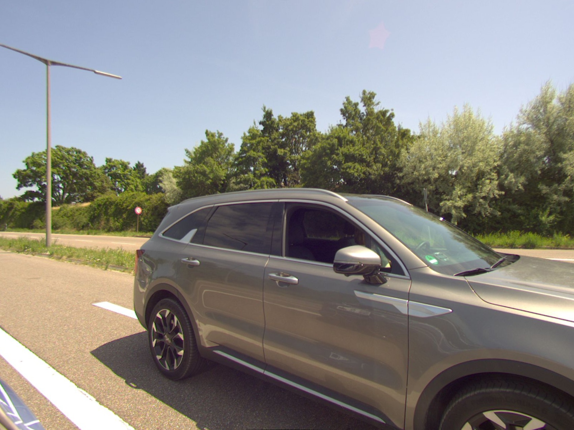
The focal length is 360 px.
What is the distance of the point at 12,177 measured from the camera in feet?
182

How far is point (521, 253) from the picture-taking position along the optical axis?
2918 millimetres

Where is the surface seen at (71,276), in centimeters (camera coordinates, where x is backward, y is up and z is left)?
(-966, -161, 579)

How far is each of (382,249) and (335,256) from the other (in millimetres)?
879

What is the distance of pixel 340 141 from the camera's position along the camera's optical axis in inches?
909

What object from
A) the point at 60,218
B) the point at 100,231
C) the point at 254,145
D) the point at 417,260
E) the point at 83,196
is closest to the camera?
the point at 417,260

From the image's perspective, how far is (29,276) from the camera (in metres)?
9.81

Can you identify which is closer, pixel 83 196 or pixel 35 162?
pixel 35 162

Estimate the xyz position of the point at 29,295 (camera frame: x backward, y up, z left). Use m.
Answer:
(-7.21, -1.57, 5.17)

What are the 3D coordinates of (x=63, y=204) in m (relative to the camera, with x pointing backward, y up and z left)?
(-58.50, 1.75, 36.46)

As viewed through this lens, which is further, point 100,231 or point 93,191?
point 93,191

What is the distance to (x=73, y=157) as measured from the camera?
189 ft

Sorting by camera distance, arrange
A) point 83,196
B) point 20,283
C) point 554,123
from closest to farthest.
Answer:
point 20,283, point 554,123, point 83,196

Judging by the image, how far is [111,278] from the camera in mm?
9121

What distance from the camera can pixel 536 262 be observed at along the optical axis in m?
2.56

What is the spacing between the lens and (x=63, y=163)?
55.3 m

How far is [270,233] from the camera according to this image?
13.6 ft

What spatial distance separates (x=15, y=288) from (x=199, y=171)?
21425 mm

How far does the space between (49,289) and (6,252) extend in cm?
1341

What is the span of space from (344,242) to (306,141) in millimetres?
27400

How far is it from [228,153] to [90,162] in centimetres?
4033

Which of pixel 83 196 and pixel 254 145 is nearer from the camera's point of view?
pixel 254 145

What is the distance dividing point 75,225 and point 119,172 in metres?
35.0
